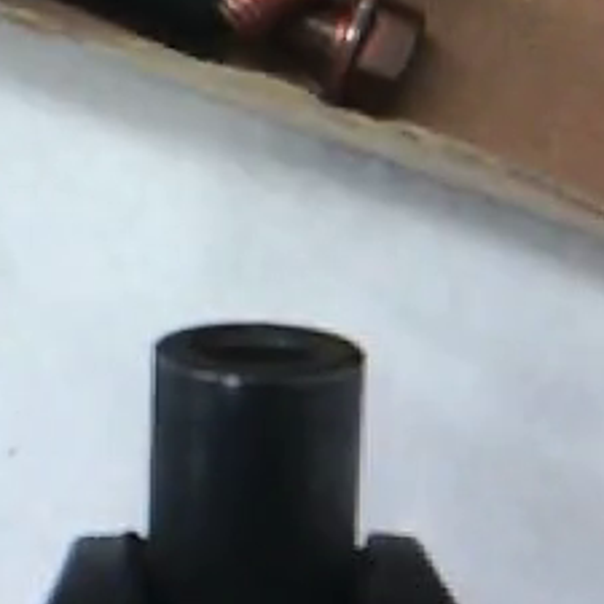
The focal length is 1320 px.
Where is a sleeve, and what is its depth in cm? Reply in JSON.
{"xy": [253, 436], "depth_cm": 10.6}
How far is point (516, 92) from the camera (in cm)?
20.5
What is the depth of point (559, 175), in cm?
20.7
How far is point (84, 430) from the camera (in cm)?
21.4
